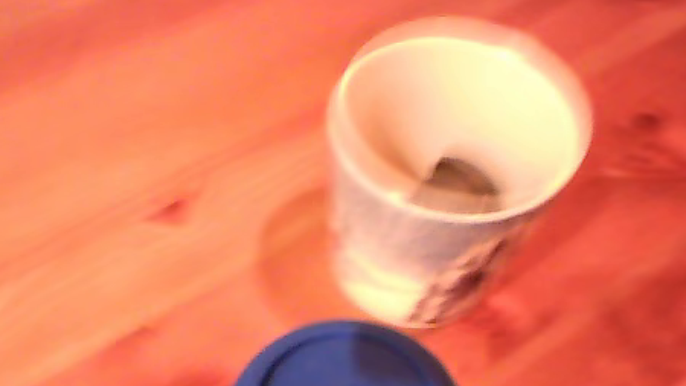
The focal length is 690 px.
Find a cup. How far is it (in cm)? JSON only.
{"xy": [441, 93], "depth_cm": 26.5}
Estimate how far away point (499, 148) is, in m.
0.27
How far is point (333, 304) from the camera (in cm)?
28.2
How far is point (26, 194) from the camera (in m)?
0.30
